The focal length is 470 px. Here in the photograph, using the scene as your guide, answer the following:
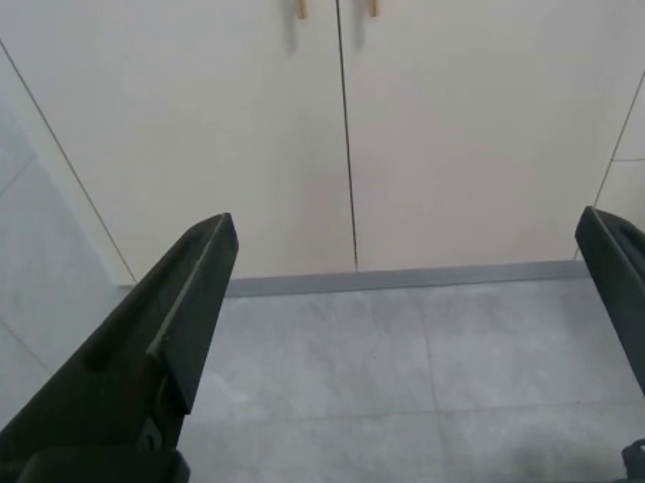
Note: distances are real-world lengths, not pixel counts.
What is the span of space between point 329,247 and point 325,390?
0.887 ft

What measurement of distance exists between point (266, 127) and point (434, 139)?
24.8 cm

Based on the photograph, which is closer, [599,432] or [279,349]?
[599,432]

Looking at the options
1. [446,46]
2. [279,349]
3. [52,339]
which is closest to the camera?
[446,46]

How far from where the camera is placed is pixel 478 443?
764 mm

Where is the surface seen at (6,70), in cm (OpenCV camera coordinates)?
(-40.2, -21.9, 63.7)

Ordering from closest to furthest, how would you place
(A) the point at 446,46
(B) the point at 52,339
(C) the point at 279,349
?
(A) the point at 446,46
(B) the point at 52,339
(C) the point at 279,349

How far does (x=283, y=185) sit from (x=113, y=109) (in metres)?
0.26

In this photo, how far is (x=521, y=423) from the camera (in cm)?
77.5

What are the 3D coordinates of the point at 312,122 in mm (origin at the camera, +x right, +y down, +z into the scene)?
(-11, -172, 674)

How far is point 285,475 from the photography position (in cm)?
77.1

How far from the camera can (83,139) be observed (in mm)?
705

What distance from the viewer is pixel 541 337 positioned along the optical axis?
883 mm

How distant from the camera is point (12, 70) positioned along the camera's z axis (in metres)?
0.64

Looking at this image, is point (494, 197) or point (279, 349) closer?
point (494, 197)

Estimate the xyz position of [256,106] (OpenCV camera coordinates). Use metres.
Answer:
(-0.089, -0.188, 0.660)

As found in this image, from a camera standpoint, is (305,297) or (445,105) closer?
(445,105)

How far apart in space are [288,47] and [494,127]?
0.32 meters

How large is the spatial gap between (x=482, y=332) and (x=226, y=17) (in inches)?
28.31

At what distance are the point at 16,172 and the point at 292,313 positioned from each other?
0.54m

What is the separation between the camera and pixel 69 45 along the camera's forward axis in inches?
24.00

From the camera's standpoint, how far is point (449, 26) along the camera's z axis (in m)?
0.57

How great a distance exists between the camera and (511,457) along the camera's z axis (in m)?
0.74
